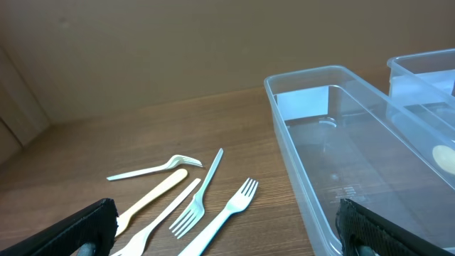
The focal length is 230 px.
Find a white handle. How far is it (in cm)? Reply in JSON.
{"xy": [178, 176], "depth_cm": 36.5}
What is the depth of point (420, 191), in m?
0.269
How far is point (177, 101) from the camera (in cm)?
62.7
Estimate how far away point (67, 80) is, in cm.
58.9
